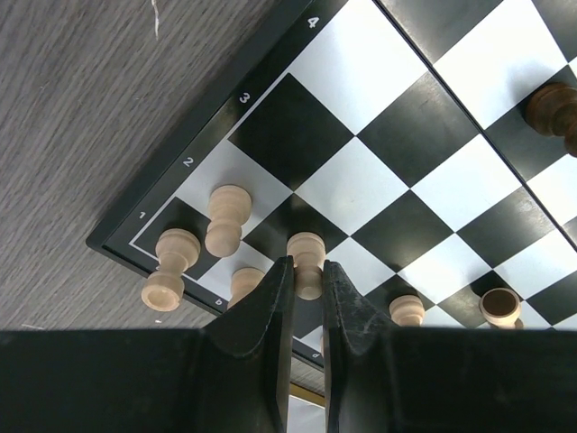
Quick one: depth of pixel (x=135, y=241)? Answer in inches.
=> approx. 6 in
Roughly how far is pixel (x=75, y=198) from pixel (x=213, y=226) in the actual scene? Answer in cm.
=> approx. 8 cm
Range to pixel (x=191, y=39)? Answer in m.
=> approx. 0.13 m
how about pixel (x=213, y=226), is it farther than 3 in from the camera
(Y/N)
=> Y
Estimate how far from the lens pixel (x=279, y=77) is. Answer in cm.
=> approx. 12 cm
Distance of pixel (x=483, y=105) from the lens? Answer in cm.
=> approx. 13 cm
